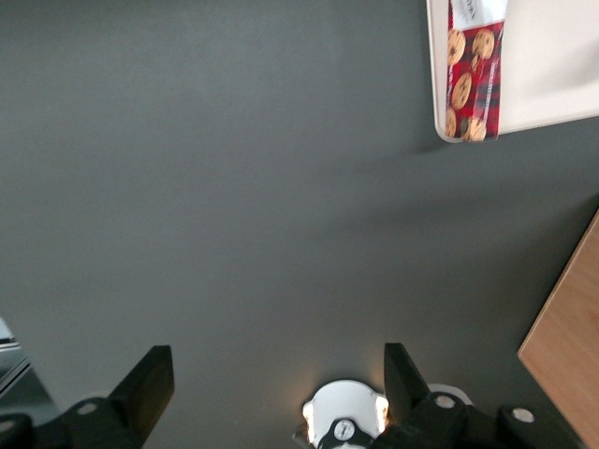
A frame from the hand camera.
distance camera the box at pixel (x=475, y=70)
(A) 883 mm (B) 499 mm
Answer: (B)
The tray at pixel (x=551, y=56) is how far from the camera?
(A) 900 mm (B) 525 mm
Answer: (B)
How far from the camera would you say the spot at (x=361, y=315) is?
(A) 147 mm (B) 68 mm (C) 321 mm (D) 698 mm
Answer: (D)
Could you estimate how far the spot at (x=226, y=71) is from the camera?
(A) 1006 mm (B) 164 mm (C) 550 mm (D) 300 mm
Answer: (C)
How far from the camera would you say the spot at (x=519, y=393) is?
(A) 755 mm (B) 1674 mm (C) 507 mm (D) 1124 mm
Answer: (A)
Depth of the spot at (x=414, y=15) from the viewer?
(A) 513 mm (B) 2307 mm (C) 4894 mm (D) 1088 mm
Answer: (A)
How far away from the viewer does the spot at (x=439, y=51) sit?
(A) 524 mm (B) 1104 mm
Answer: (A)
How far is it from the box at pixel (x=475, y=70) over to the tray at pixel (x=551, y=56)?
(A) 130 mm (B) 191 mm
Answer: (A)
